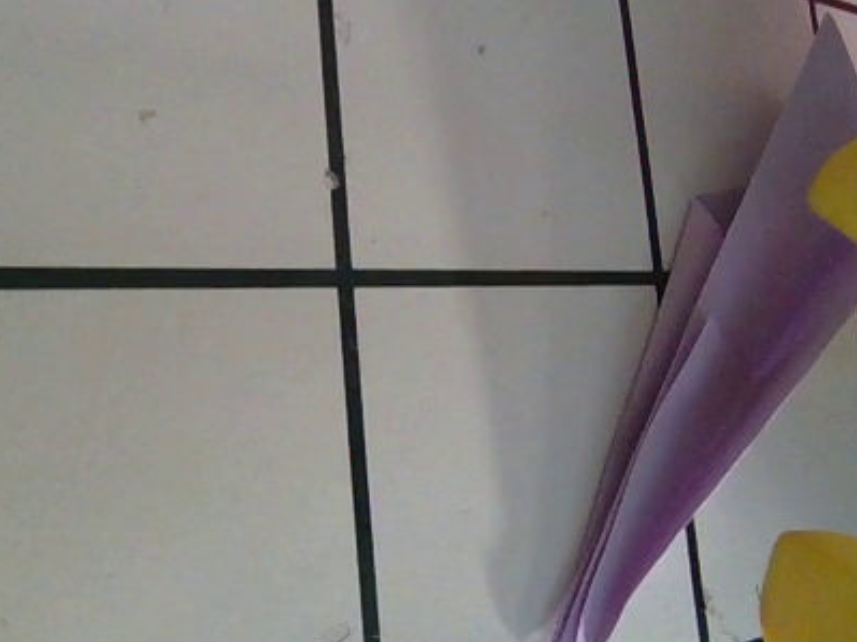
right of the claw: the paper plane @ (735, 366)? Answer: yep
How far should the end effector advance along its axis to be level with the paper plane @ (735, 366), in mm? Roughly is fine. Write numbers in words. Answer: one hundred twenty-five millimetres
